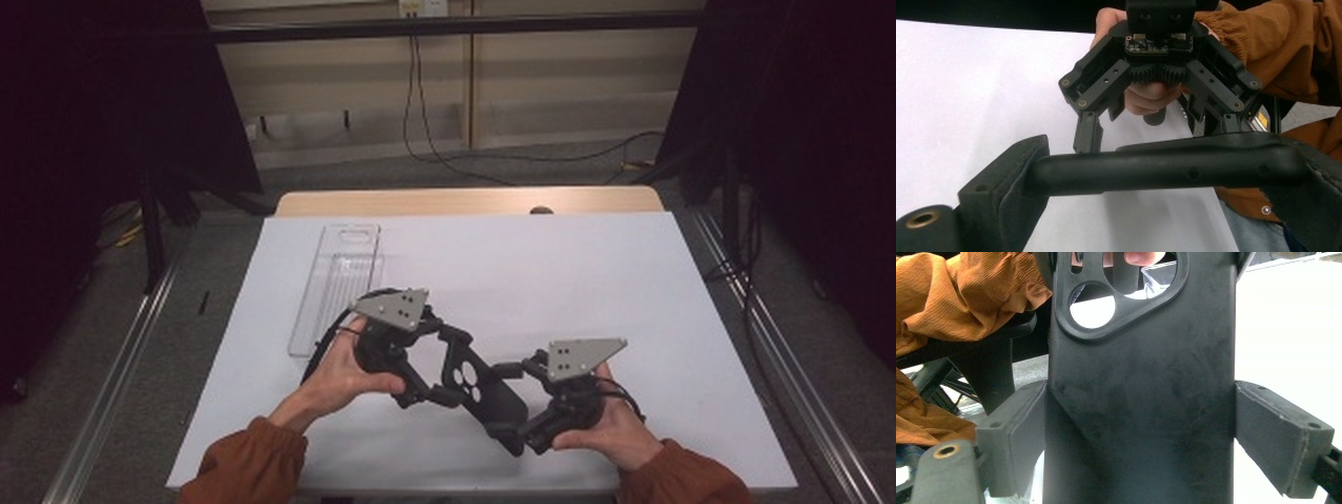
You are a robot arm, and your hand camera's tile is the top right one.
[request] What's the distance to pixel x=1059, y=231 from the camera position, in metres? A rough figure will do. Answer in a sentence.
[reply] The distance from the camera to pixel x=1059, y=231 is 0.21 metres.
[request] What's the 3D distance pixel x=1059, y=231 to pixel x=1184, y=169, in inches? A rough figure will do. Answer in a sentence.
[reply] The Euclidean distance from pixel x=1059, y=231 to pixel x=1184, y=169 measures 7 inches.
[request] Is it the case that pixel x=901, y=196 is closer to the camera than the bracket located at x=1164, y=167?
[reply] No.
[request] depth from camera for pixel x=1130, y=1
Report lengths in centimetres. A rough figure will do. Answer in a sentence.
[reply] Along the camera's viewing axis, pixel x=1130, y=1 is 17 centimetres out.
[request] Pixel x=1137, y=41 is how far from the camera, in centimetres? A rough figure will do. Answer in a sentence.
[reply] From the viewpoint of this photo, pixel x=1137, y=41 is 19 centimetres away.
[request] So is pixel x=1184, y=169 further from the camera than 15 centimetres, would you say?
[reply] No.
